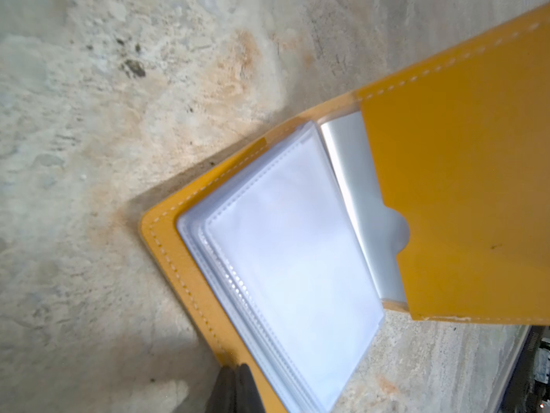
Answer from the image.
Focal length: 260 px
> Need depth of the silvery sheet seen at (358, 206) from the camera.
120 millimetres.
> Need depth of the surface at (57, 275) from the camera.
61 millimetres.
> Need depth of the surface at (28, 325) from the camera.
56 millimetres.
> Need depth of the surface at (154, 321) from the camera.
76 millimetres.
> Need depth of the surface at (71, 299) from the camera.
63 millimetres.
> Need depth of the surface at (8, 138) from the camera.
56 millimetres.
